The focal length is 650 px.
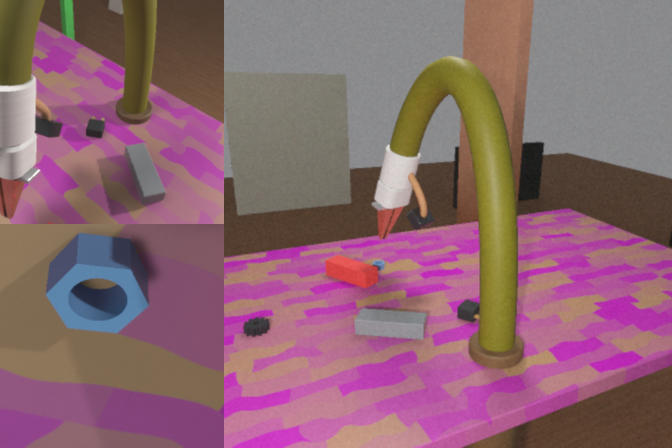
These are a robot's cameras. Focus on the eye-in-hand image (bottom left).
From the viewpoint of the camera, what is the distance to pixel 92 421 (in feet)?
0.822

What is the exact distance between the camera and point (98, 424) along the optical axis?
0.252 metres

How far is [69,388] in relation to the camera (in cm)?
23.6

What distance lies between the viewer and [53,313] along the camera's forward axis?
0.207m
